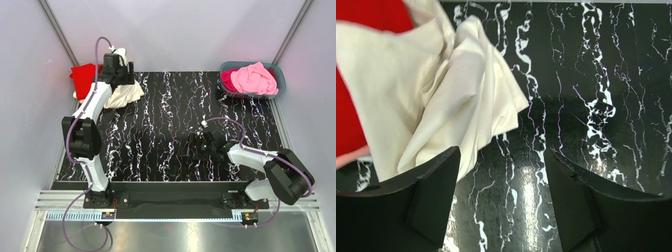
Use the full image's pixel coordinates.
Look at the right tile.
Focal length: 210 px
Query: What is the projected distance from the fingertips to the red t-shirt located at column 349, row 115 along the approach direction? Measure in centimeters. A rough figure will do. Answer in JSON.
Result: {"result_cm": 7}
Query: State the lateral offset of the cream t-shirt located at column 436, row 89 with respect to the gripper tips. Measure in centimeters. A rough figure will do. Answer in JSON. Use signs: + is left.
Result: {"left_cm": 8}
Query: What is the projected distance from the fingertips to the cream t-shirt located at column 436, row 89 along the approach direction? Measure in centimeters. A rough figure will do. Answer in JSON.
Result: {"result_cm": 10}
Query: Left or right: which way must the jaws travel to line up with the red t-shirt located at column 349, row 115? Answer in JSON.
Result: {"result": "left"}
